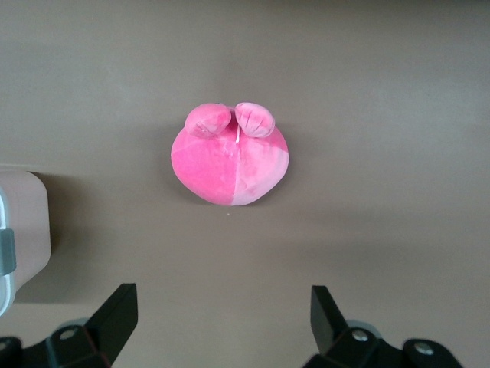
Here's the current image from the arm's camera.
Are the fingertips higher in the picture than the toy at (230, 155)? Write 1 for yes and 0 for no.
0

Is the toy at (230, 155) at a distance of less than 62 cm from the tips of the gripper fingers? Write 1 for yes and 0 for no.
1

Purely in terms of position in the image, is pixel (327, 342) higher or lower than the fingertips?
lower

